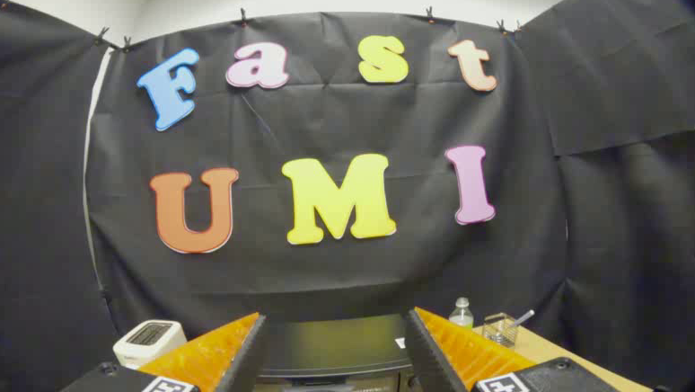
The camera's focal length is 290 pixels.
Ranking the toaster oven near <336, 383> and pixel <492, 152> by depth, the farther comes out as pixel <492, 152>.
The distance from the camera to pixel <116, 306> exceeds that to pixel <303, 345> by 0.28 meters.
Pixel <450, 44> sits 1.16 meters from the camera.
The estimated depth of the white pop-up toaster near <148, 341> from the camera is 0.46 meters.
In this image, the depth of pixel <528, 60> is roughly 1.15 meters.
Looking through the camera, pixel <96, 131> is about 0.82 meters away.
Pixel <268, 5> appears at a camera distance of 1.12 meters.
